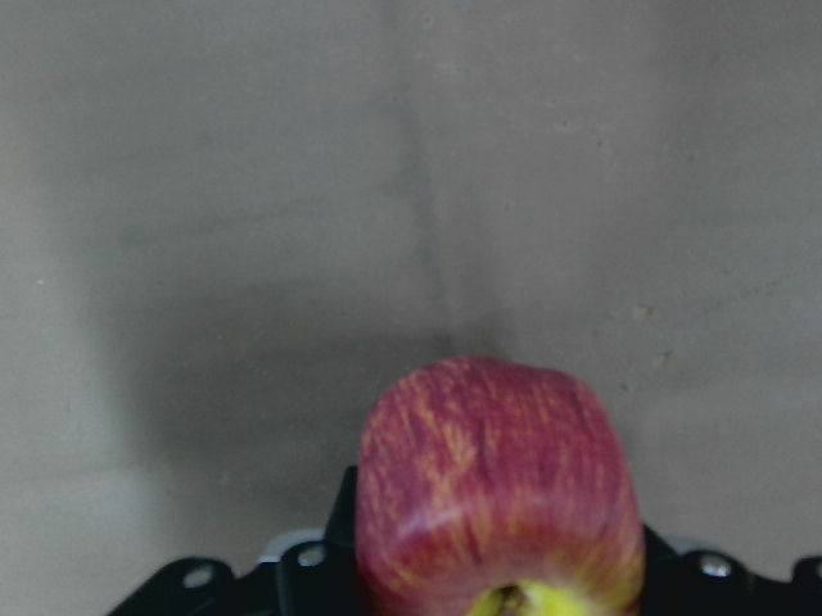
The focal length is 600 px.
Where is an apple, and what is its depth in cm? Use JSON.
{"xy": [497, 510], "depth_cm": 9.4}
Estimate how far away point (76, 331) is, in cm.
15.2
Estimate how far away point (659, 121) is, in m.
0.132
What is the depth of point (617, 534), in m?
0.100
